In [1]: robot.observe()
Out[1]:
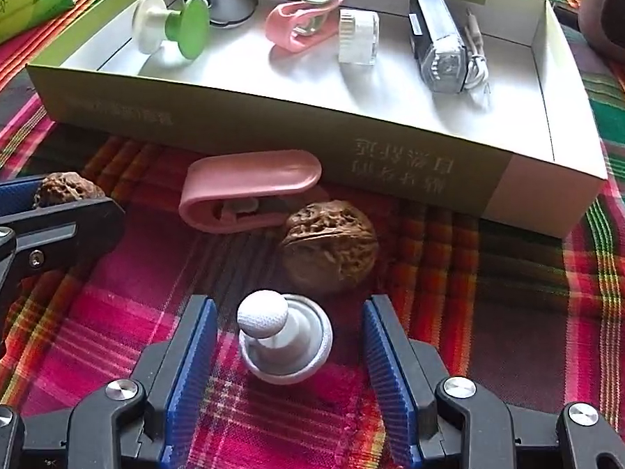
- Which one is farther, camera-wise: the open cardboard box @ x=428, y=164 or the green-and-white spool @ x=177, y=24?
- The green-and-white spool is further.
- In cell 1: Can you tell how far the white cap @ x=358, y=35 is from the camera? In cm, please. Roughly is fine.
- The camera is 19 centimeters from the white cap @ x=358, y=35.
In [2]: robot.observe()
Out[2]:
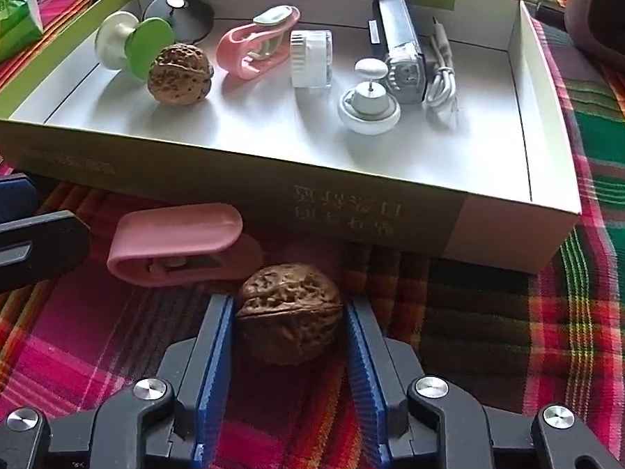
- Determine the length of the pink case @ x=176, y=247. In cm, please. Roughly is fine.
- My estimate is 5 centimeters.
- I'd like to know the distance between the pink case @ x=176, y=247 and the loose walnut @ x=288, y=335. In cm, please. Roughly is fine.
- 4 centimeters
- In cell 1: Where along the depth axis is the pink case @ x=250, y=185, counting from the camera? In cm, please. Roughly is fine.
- It's roughly 13 centimeters from the lens.
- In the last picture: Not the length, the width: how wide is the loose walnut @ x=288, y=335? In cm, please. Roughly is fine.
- Looks like 3 centimeters.
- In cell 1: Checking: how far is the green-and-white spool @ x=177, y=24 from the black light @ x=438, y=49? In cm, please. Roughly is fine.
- That's roughly 13 centimeters.
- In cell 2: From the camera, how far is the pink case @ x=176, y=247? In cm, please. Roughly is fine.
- I'd estimate 12 centimeters.
